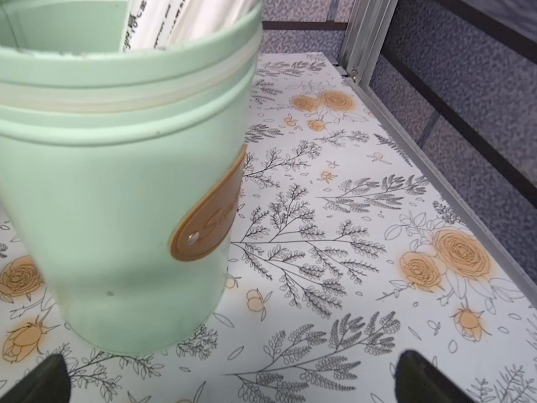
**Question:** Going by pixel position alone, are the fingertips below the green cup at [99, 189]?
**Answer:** Yep.

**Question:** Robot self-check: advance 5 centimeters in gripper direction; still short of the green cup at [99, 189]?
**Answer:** Nope.

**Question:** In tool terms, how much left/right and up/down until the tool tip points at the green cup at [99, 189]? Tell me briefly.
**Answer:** Move the gripper 3.9 centimeters left and 4.2 centimeters up.

